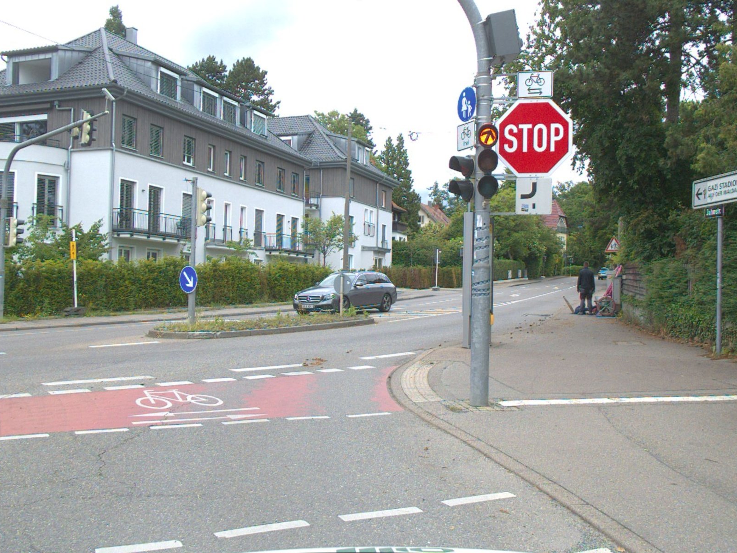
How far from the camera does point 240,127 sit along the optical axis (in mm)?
47351

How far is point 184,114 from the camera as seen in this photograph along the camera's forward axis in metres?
39.5

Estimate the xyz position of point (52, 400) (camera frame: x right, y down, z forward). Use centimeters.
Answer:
(-375, 140, 877)

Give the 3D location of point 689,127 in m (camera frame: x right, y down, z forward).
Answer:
(6.91, -3.06, 16.12)

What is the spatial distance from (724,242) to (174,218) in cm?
3080

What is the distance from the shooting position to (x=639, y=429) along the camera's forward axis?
24.9ft

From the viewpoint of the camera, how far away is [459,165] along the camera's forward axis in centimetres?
912

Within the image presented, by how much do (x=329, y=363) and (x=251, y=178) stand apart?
3565 cm

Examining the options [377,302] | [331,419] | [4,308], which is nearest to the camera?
[331,419]

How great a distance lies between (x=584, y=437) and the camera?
284 inches

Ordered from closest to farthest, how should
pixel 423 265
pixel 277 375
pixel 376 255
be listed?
pixel 277 375, pixel 376 255, pixel 423 265

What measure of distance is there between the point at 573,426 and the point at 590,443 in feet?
2.61

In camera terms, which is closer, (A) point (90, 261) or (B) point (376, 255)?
(A) point (90, 261)

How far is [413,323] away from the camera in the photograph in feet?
74.2

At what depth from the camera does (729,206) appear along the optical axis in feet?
47.1

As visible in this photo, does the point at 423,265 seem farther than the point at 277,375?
Yes

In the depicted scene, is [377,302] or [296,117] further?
[296,117]

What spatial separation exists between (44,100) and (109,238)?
763 cm

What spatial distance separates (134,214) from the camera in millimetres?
36672

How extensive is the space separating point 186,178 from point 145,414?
112 feet

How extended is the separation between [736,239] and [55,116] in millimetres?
32245

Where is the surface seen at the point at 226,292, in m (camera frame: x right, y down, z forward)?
(-6.29, 0.69, 32.87)

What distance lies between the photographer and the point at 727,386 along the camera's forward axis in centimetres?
1031
